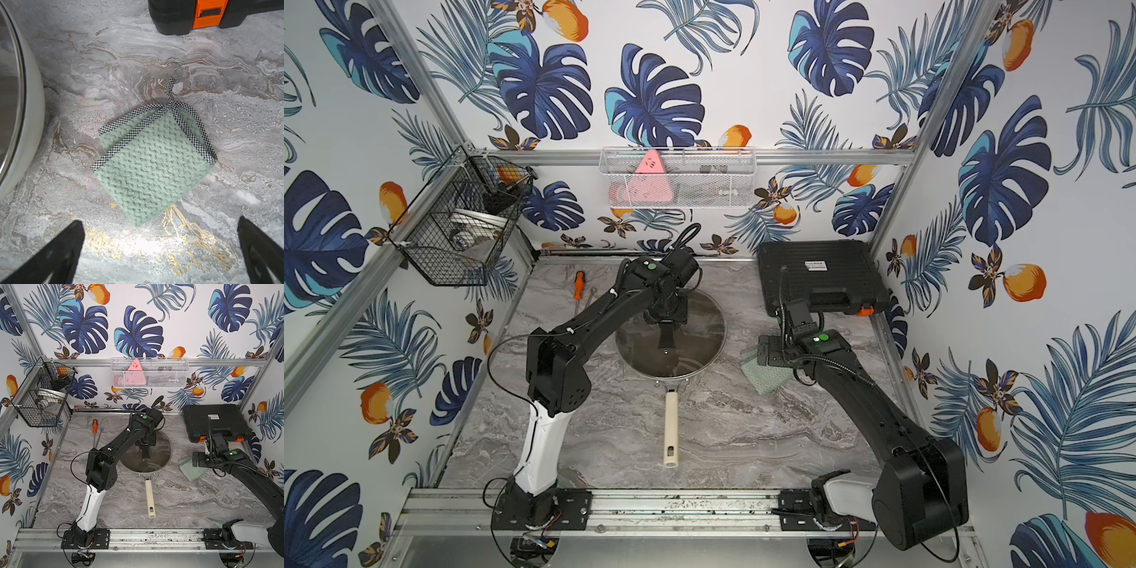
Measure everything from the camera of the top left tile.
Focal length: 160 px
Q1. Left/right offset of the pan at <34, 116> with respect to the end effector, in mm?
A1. left: 152 millimeters

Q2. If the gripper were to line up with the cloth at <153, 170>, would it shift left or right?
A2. left

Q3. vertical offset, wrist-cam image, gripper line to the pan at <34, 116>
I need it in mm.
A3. up: 27 millimeters

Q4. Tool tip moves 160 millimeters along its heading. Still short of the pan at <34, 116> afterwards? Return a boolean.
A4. false

